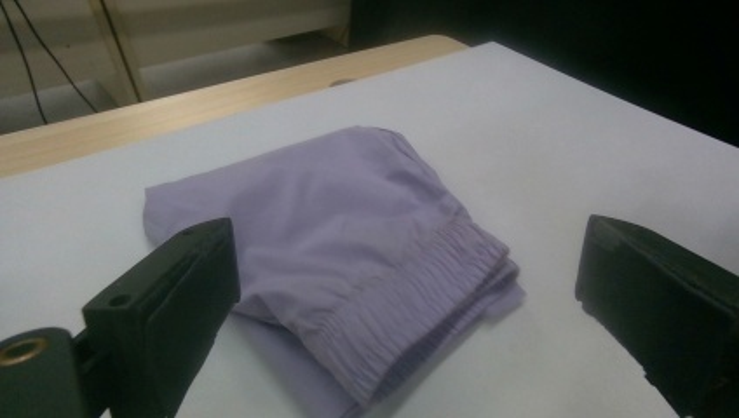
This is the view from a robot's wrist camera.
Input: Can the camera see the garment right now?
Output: yes
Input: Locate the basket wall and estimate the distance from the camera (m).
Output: can't see any basket wall
